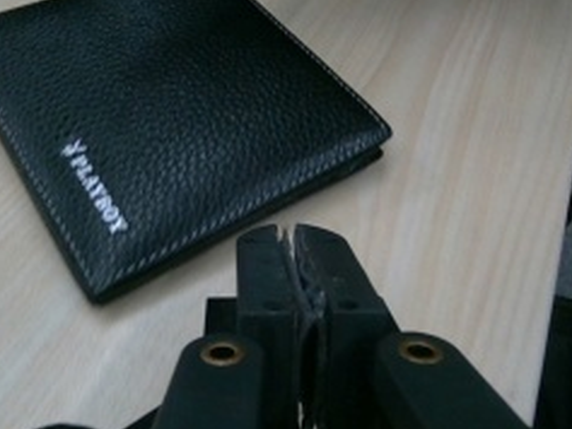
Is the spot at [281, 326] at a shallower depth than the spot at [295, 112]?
yes

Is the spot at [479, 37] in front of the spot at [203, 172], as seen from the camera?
no

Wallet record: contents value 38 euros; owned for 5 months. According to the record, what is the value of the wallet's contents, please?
38 euros

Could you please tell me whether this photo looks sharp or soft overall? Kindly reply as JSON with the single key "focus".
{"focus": "soft"}

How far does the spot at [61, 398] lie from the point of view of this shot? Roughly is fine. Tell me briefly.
11cm, roughly.

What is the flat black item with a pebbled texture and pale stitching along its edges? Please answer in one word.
Wallet

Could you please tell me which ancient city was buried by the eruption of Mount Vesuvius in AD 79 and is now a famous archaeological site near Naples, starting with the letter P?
Pompeii

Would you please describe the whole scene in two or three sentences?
A black leather wallet with white lettering lies on a light wood-grain surface. In the foreground, a pair of dark gripper fingers with brass-coloured fittings points towards it. A dark area is visible at the right, beyond the edge of the surface.

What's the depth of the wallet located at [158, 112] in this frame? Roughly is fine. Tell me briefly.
16cm or so.

